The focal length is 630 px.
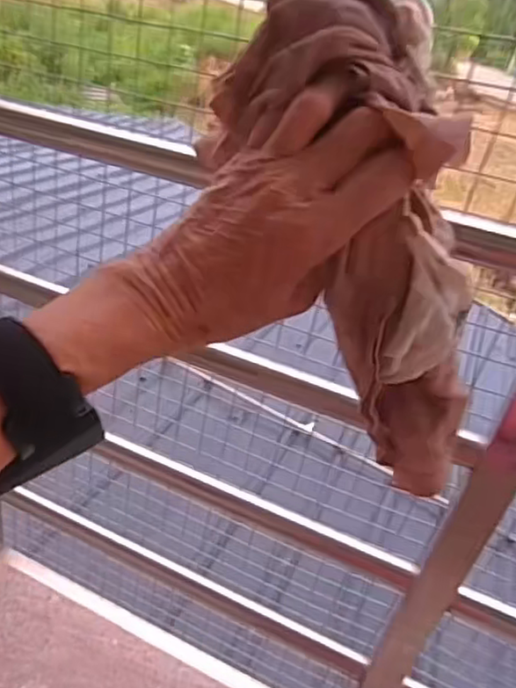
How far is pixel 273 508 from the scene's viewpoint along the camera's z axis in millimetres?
478

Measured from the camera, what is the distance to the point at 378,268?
11.56 inches

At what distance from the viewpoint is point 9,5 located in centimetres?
37.5

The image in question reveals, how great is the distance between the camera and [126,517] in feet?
1.812

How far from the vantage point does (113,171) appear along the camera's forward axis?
16.25 inches

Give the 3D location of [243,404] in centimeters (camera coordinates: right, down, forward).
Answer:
(-1.3, 4.4, 45.0)

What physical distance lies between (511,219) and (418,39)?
0.097 metres

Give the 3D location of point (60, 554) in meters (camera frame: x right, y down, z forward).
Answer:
(-0.211, 0.225, 0.637)

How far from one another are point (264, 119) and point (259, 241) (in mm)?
64

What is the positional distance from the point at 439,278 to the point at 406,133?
2.57 inches

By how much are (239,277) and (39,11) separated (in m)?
0.229

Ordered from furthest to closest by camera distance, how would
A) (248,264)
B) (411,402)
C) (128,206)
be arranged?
(128,206) > (411,402) > (248,264)

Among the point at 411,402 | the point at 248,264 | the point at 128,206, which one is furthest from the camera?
the point at 128,206

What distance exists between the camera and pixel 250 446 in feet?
1.525

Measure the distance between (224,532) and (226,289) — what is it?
294 millimetres

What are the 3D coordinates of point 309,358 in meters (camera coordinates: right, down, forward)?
(0.030, 0.010, 0.413)

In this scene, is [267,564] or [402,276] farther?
[267,564]

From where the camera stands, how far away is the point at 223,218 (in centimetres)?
28.6

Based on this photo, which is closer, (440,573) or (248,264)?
(248,264)

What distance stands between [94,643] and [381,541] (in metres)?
0.312

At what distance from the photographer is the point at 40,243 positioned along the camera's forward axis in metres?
0.444

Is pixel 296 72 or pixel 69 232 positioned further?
pixel 69 232

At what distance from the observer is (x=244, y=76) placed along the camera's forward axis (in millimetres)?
306
